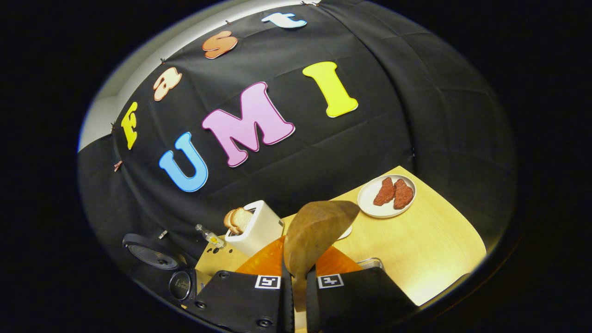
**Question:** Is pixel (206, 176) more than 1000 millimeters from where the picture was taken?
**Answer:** nope

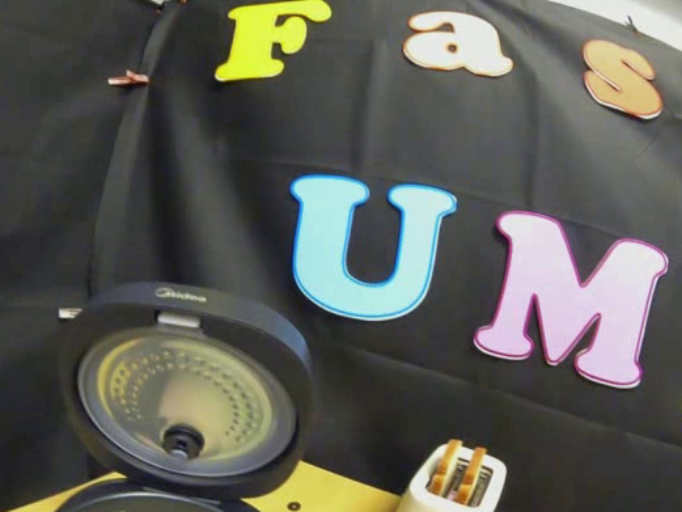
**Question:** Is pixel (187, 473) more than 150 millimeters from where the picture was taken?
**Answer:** yep

